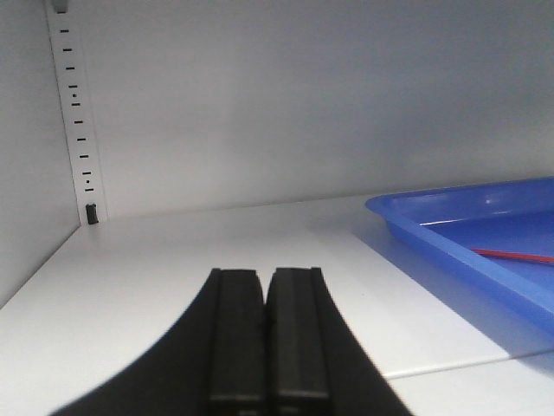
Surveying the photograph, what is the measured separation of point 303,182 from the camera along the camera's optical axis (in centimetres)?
56.0

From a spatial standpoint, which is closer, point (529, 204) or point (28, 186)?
point (28, 186)

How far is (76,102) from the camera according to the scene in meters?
0.493

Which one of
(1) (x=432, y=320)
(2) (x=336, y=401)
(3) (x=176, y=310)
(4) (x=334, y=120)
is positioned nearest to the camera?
(2) (x=336, y=401)

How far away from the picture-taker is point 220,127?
20.71 inches

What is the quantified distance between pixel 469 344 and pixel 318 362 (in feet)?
0.627

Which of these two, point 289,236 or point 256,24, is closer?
point 289,236

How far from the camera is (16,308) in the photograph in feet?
1.001

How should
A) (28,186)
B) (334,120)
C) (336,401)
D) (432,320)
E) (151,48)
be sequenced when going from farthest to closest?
(334,120), (151,48), (28,186), (432,320), (336,401)

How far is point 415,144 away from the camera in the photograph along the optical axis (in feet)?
1.884

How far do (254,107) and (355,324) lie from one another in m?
0.334

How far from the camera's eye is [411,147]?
22.61 inches

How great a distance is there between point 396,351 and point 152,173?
14.83 inches

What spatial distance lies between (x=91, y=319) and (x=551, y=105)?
2.076 ft

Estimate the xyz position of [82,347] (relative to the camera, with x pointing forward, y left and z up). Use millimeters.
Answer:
(253, 108, -93)

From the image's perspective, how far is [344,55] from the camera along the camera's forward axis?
53.2 cm

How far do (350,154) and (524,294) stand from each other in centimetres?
36.3

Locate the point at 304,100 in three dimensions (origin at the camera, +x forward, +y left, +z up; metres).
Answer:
(0.536, -0.048, 0.111)

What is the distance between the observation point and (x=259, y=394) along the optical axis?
0.069 m

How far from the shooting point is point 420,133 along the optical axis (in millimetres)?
572

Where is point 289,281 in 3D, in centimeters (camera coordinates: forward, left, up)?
(10.2, -0.6, -2.2)

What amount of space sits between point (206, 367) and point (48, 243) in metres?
0.397
